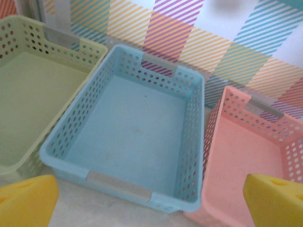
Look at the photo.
Relative to the jaws, the side-to-side position of the blue basket located at (128, 137) is 39 mm to the left.
The blue basket located at (128, 137) has a depth from the camera of 357 mm.
